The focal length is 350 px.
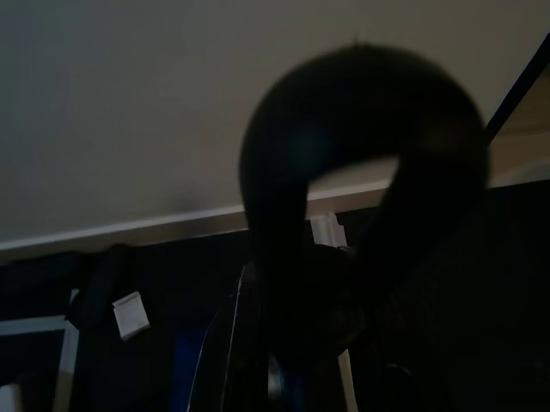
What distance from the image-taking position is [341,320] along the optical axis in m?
0.07

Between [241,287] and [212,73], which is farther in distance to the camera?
[212,73]

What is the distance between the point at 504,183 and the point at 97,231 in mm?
934

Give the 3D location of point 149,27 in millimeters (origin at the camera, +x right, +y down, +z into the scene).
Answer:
(-135, -190, 373)

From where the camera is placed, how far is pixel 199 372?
6.3cm

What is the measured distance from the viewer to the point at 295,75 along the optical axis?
0.211 feet

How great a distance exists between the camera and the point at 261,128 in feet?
0.19

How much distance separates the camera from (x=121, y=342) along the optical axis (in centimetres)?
73.1

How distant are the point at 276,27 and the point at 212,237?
0.53 meters

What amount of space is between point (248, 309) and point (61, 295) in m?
0.89

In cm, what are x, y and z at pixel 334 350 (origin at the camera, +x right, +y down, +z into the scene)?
(1.2, 3.0, 6.9)

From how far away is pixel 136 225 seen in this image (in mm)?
761

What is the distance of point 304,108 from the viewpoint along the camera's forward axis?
37 mm

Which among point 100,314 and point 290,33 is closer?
point 290,33

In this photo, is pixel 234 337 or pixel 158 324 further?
pixel 158 324

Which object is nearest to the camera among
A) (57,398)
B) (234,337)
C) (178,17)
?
(234,337)

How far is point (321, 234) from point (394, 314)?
0.71 meters

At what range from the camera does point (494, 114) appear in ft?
1.91

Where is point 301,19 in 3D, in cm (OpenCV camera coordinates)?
(3.1, -20.5, 38.6)

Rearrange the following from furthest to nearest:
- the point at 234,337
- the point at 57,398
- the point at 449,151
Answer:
the point at 57,398
the point at 234,337
the point at 449,151

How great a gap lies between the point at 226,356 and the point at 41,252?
0.92 m

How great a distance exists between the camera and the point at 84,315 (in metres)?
0.74

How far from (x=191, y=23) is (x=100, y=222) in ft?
1.75
